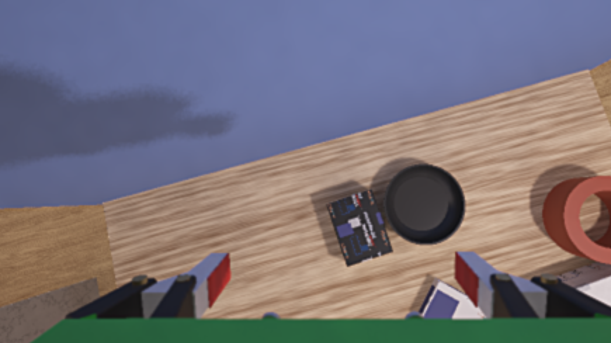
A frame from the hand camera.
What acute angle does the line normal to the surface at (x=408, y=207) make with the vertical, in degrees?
0
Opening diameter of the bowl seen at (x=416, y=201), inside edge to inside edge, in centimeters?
11
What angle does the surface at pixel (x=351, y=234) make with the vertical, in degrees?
90
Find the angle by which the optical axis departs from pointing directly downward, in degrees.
10
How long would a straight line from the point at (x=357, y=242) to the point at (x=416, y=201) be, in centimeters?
11
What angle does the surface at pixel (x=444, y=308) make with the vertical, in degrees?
90
